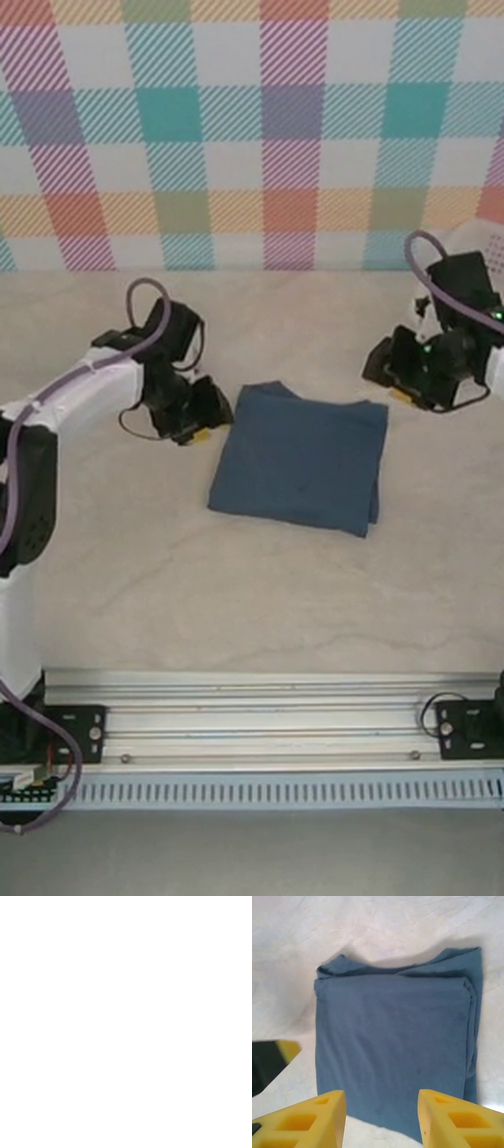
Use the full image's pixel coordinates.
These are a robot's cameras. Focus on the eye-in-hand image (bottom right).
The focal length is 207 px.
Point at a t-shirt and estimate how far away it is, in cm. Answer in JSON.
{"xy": [393, 1032], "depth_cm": 26.7}
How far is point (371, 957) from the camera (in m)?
0.279
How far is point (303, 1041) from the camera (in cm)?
38.2
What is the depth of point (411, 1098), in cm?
25.7
